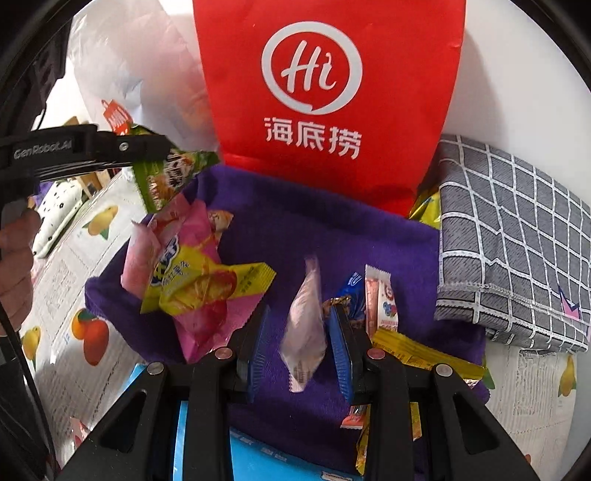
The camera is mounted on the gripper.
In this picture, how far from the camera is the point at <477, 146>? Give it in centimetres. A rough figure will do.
20 centimetres.
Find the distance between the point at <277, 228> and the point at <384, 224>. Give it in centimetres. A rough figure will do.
11 centimetres.
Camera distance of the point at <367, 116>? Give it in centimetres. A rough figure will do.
16 centimetres.
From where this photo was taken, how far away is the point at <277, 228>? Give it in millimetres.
232 millimetres.
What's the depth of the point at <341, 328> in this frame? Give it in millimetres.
90 millimetres.
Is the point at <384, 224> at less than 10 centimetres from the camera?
No.
